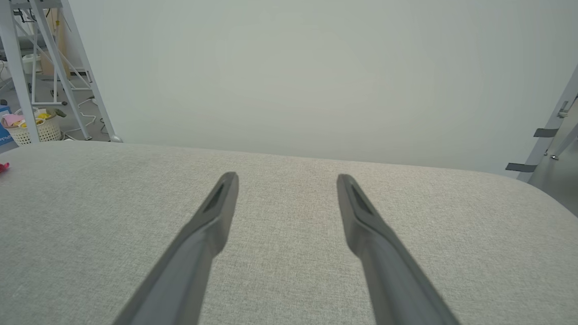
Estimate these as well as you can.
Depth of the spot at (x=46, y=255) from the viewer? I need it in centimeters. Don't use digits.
Twenty-five centimetres.

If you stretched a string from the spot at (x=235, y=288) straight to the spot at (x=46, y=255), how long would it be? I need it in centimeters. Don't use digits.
Twenty-two centimetres.

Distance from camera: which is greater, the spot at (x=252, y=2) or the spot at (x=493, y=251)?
The spot at (x=252, y=2).

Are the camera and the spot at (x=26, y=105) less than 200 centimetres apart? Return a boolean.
True

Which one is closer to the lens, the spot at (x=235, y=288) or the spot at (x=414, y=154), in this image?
The spot at (x=235, y=288).

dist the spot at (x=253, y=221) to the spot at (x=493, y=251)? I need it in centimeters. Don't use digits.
Twenty-seven centimetres.

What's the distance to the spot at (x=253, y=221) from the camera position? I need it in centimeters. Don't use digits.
Thirty centimetres.

